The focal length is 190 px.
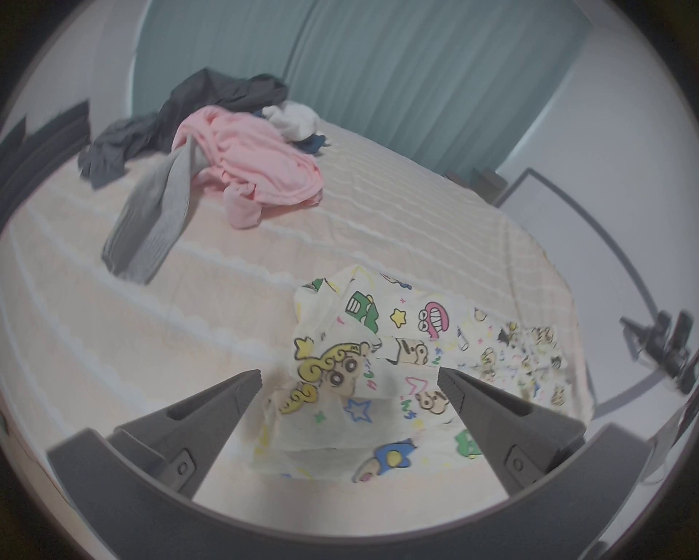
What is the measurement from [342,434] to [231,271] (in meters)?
0.182

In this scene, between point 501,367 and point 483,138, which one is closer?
point 501,367

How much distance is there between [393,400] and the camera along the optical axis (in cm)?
14.0

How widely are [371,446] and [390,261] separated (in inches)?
9.37

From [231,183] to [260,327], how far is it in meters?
0.200

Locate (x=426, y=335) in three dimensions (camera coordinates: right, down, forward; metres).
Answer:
(0.093, 0.067, 0.213)

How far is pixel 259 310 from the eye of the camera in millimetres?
170

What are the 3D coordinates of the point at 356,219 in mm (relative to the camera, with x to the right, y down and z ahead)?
(14, -108, 327)

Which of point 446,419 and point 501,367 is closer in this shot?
point 446,419

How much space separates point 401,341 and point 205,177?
33.1 cm

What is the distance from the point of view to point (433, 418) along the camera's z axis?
0.135 metres

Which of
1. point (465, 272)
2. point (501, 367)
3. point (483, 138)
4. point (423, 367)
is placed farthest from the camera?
point (483, 138)

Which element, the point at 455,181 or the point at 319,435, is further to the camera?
the point at 455,181

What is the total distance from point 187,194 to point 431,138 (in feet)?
5.076

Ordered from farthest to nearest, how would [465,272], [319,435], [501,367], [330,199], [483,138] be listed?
[483,138] → [465,272] → [330,199] → [501,367] → [319,435]

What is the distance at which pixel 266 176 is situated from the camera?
230 millimetres

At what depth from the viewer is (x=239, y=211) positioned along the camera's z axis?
0.656ft

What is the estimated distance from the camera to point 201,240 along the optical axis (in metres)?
0.185

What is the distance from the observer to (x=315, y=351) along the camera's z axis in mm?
131

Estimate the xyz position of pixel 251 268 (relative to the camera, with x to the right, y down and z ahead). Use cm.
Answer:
(-10.7, -1.3, 19.2)

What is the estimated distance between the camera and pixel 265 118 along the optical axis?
0.830 feet

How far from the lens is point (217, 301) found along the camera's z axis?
157mm

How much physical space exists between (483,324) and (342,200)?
33.5 cm
